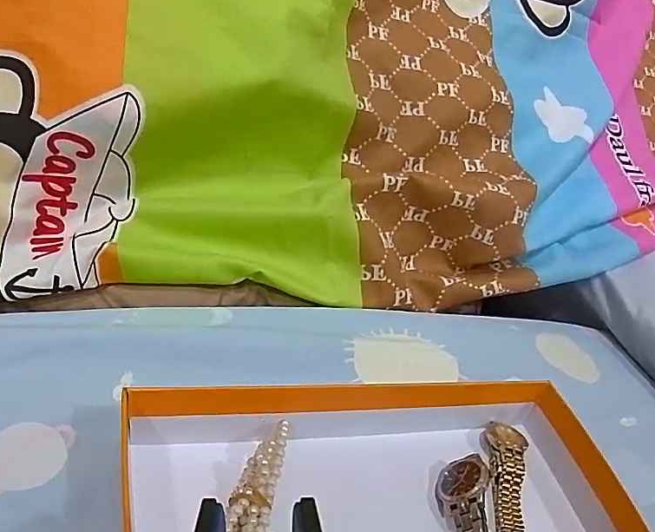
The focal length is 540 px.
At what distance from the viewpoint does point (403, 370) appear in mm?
276

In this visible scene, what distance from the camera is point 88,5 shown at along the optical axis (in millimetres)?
257

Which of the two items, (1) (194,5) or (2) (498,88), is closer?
(1) (194,5)

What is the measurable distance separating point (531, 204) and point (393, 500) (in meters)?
0.253

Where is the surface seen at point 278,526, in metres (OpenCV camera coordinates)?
(-0.016, 0.094, 0.177)

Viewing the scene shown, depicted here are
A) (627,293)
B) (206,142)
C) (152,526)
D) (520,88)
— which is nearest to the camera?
(152,526)

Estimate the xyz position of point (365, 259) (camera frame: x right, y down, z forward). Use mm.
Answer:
(24, -5, 334)

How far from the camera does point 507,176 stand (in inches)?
15.00

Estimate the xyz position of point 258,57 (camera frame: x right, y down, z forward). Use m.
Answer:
(-0.037, -0.126, 0.302)

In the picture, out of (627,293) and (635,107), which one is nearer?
(627,293)

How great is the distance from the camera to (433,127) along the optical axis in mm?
372

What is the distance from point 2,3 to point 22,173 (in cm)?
10.2

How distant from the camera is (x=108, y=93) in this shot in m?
0.268

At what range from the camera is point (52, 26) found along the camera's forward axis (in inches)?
9.75

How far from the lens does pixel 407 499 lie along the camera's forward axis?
0.666 ft

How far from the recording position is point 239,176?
1.050 feet

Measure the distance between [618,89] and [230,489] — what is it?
51.2 centimetres

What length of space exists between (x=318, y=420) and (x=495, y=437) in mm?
90

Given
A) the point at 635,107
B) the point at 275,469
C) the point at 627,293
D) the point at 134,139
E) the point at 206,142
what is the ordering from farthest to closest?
1. the point at 635,107
2. the point at 627,293
3. the point at 206,142
4. the point at 134,139
5. the point at 275,469

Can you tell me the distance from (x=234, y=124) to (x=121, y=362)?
0.156 metres

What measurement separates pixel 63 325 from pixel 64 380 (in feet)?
0.128

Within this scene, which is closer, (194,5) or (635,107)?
(194,5)

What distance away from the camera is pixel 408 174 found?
1.121 ft
